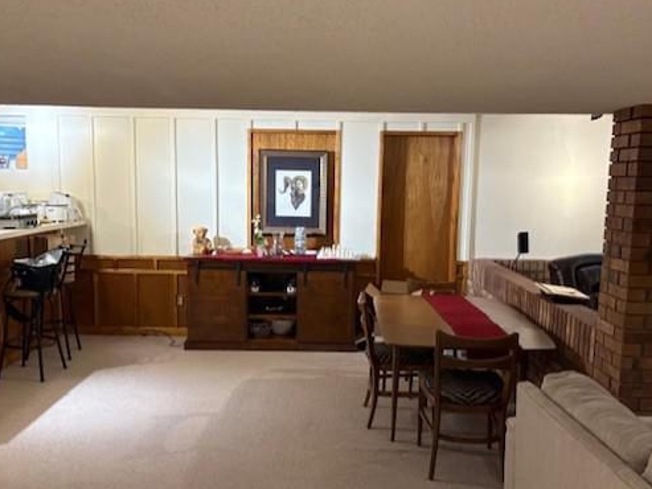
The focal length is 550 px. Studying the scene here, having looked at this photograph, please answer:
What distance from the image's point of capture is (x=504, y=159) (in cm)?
557

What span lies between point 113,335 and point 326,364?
7.74 feet

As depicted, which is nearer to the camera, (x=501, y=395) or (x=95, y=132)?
(x=501, y=395)

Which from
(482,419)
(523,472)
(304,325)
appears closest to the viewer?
(523,472)

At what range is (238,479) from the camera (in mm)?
2912

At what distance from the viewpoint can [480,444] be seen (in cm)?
335

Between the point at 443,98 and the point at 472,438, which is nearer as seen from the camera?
the point at 443,98

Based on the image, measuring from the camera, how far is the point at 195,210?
5.69 metres

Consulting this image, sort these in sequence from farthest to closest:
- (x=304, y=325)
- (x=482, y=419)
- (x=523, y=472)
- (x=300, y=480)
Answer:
(x=304, y=325) > (x=482, y=419) > (x=300, y=480) > (x=523, y=472)

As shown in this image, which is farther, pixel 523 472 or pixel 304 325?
pixel 304 325

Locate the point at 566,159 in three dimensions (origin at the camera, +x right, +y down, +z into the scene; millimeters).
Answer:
(2403, -850, 5566)

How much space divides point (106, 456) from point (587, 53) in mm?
3079

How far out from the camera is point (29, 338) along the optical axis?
4.50 m

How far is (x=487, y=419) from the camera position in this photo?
11.4ft

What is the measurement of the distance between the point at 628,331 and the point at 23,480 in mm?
3158

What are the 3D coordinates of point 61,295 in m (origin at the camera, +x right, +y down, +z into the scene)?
(-2.54, 0.49, 5.30)

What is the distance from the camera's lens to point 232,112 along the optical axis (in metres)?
5.56

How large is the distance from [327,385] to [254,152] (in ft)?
8.25

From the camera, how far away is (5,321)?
439 centimetres

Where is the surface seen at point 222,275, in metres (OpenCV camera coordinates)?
(-0.97, 0.29, 5.21)

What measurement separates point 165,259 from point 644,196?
4.41 metres

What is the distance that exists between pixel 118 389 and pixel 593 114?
3725 millimetres

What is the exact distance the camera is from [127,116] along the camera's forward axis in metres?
5.59
